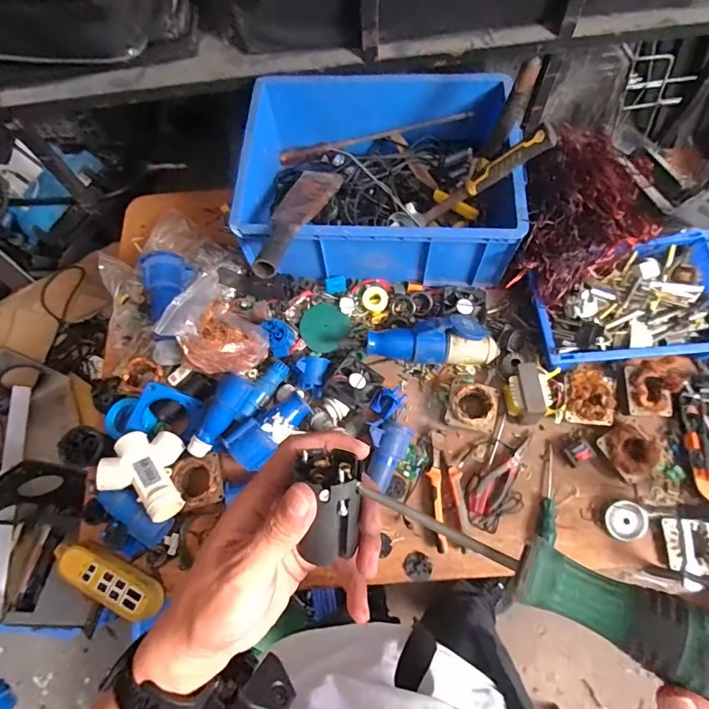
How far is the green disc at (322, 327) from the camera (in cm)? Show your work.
Edge pixels: (298, 327), (351, 327)
True span across the view ~ 10.0 cm
Span in the image = 351 - 298 = 53 px
Focal length ~ 450 px
Distance from the camera = focal length * true span / span in the image = 450 * 10.0 / 53 = 84.9 cm
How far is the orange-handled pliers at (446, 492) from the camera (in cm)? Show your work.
Edge pixels: (428, 433), (447, 553)
True span across the view ~ 20.0 cm
Span in the image = sqrt((447 - 428)**2 + (553 - 433)**2) = 121 px
Distance from the camera = focal length * true span / span in the image = 450 * 20.0 / 121 = 74.4 cm
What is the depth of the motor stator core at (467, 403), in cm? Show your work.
Edge pixels: (447, 401), (497, 411)
True span across the view ~ 8.8 cm
Span in the image = sqrt((497 - 447)**2 + (411 - 401)**2) = 51 px
Distance from the camera = focal length * true span / span in the image = 450 * 8.8 / 51 = 77.6 cm
